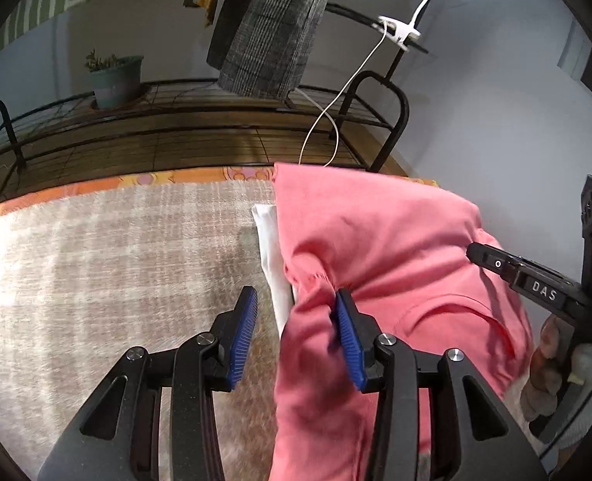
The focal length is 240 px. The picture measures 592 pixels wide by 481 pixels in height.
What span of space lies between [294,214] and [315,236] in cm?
2.2

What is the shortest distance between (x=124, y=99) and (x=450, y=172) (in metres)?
1.25

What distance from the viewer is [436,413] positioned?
54mm

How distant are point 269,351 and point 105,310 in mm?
133

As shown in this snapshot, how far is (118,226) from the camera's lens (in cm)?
17.5

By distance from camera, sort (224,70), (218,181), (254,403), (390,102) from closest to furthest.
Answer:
1. (254,403)
2. (218,181)
3. (224,70)
4. (390,102)

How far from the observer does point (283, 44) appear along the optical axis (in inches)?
10.94

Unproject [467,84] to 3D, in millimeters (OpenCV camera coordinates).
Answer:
(769, -686, 682)

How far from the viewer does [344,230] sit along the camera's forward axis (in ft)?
0.48

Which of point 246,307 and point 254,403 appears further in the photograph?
point 254,403

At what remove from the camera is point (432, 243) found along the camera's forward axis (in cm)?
16.5

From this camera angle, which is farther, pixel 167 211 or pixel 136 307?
pixel 167 211

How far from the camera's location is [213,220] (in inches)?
8.19

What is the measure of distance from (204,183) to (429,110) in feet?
3.85

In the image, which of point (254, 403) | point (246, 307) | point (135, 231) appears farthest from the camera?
point (135, 231)

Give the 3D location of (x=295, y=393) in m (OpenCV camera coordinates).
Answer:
(0.000, 0.075, 0.100)

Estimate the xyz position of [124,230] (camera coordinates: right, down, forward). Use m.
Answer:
(-0.154, -0.008, 0.174)

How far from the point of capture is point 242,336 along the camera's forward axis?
0.285 feet

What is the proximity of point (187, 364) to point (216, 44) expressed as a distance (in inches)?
28.24

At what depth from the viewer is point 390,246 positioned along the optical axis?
0.504ft

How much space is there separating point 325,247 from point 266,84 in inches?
13.44

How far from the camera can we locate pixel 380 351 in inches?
2.94

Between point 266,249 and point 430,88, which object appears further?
point 430,88
